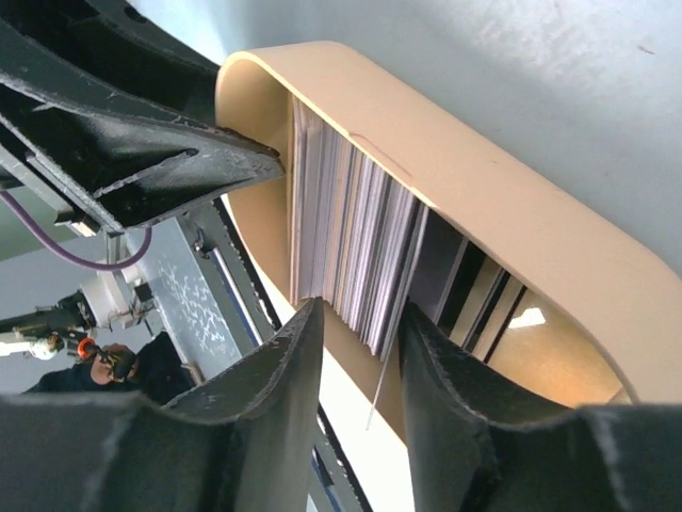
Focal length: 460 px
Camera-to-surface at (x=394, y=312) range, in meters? 0.160m
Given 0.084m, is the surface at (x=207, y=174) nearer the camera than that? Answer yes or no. no
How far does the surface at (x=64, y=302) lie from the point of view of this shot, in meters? 1.045m
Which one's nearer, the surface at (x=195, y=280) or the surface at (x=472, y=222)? the surface at (x=472, y=222)
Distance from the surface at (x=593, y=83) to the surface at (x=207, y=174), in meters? 0.150m
